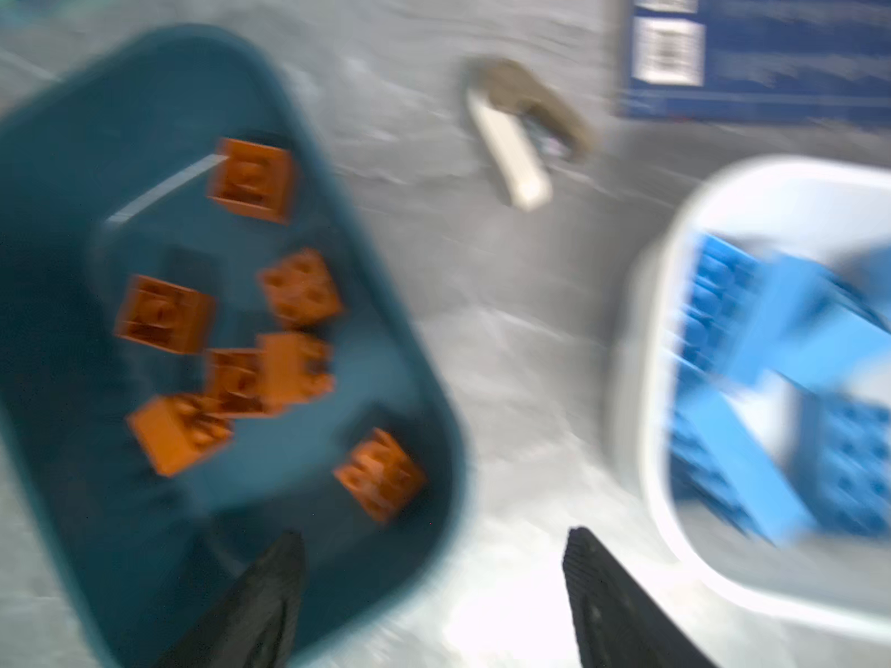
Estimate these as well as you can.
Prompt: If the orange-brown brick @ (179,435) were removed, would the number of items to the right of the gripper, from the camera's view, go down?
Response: no

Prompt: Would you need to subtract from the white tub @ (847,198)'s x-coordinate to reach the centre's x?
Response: yes

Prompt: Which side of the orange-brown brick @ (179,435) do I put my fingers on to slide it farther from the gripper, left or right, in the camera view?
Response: right

